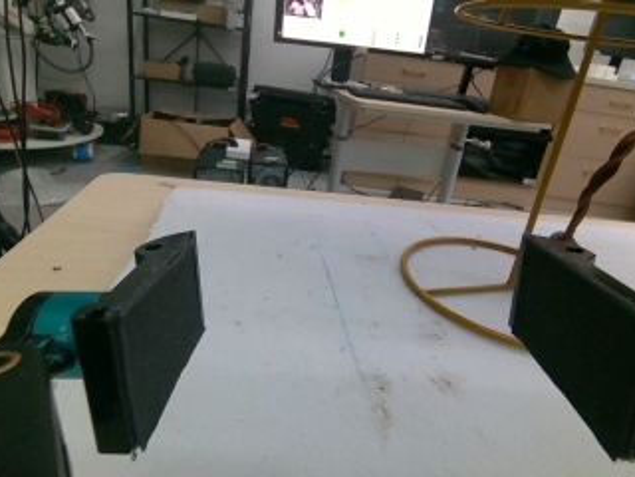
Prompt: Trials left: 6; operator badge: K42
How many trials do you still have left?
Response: 6 trials.

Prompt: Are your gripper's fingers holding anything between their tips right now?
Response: No, there is nothing held between the fingertips.

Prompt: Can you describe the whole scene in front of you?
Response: Your two black gripper fingers are open over a wooden table covered with a white sheet that has some dark smudges and a blue line. A gold wire frame with a round base stands on the right. Behind the table is a cluttered room with a lit screen, a desk, drawers, shelves and an open cardboard box.

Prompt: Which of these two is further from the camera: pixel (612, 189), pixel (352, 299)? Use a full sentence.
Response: Of pixel (612, 189) and pixel (352, 299), the one farther from the camera is pixel (612, 189).

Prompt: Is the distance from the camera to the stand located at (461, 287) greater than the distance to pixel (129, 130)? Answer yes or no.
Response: No

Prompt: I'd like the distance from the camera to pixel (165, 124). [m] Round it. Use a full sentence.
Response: Looking through the camera, pixel (165, 124) is about 2.4 metres away.

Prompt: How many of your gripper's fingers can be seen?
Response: Two fingers.

